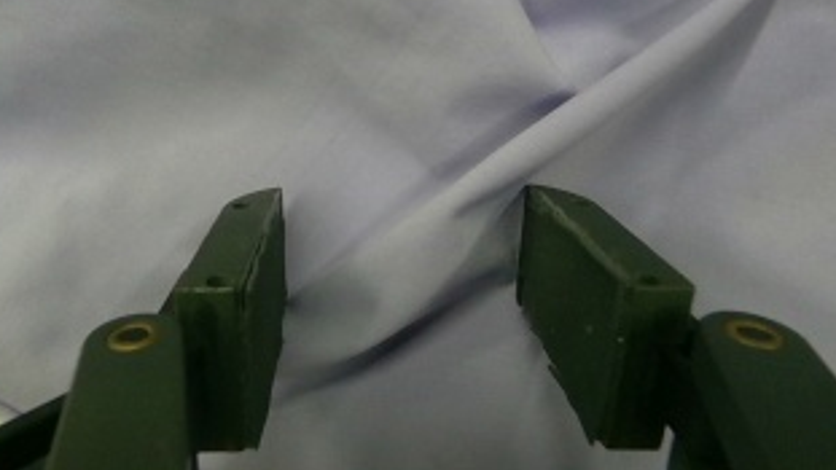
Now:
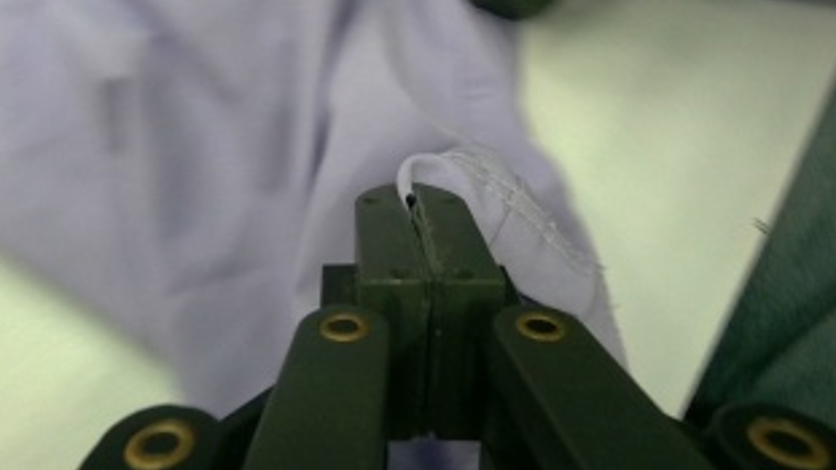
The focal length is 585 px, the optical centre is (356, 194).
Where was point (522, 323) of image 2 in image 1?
on the gripper
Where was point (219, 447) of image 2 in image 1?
on the gripper
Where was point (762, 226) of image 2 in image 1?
out of view
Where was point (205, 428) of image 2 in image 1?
on the gripper
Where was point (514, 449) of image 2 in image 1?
on the gripper
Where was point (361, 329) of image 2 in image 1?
on the gripper
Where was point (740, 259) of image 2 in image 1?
out of view
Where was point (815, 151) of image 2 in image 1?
out of view
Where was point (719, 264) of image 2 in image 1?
out of view
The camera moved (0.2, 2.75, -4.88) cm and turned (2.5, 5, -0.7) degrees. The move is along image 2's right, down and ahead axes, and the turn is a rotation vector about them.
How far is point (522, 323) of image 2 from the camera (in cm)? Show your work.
Same point in image 1: it moves with the camera, so can't triangulate
Depth by eye ~ 7.2 cm
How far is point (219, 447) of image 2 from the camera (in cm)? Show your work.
Same point in image 1: it moves with the camera, so can't triangulate
Depth by eye ~ 5.7 cm
